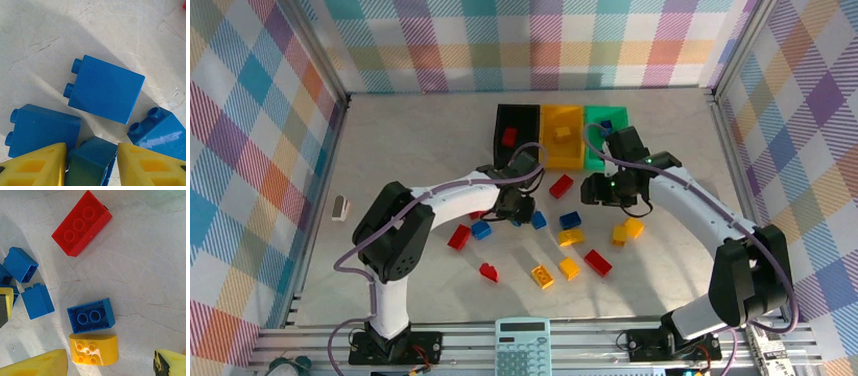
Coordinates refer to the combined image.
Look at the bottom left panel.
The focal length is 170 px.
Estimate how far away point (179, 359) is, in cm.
7.6
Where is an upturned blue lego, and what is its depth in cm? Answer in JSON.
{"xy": [91, 315], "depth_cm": 19.1}
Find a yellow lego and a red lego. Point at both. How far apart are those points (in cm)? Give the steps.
Yellow lego: pixel (93, 349), depth ~ 19.7 cm
Red lego: pixel (82, 223), depth ~ 18.2 cm
Difference across the image ~ 14.0 cm
Depth difference = 19.7 - 18.2 = 1.5 cm
Total distance = sqrt(difference across the image**2 + depth difference**2) = sqrt(14.0**2 + 1.5**2) = 14.1 cm
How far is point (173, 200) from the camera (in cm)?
17.0
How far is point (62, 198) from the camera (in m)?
0.208
